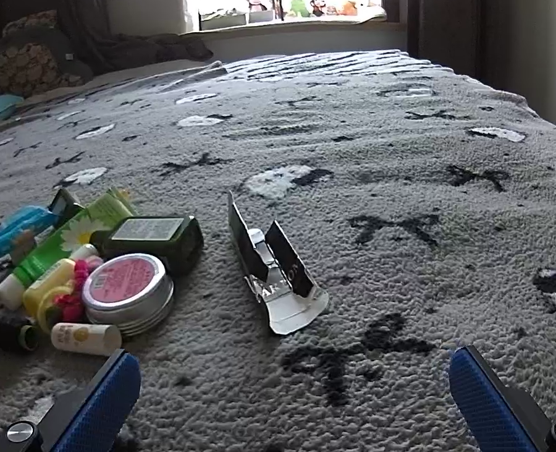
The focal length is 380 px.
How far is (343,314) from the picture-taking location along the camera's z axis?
0.775ft

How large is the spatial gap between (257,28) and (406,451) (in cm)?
176.3

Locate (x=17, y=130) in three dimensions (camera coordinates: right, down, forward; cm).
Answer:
(-78.4, -29.8, 92.5)

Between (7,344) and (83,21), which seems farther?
(83,21)

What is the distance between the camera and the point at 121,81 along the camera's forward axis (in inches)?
53.54

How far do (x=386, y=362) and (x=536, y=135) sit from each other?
50.5cm

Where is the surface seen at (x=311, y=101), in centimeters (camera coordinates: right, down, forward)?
(6.0, -22.9, 67.3)

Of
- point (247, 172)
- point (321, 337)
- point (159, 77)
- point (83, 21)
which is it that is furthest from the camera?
point (83, 21)

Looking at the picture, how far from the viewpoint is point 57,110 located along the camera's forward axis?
106.8cm

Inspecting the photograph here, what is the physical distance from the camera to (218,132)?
57.9cm

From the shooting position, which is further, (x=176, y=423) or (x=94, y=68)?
(x=94, y=68)

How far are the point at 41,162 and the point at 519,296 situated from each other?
0.760 m

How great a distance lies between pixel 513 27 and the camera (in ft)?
4.433

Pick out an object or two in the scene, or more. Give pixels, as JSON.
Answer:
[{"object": "opened black carton", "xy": [274, 266]}]

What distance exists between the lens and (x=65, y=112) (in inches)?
38.06

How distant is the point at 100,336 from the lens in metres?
0.216

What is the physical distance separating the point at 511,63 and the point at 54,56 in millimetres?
2136

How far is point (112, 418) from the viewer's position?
0.284ft
